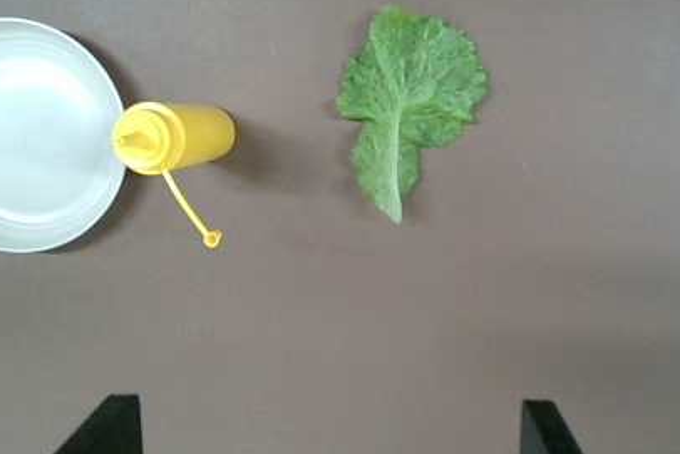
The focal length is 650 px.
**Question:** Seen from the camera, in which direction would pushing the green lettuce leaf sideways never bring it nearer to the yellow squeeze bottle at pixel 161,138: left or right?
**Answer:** right

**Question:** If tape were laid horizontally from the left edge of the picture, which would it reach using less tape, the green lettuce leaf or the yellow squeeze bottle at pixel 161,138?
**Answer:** the yellow squeeze bottle

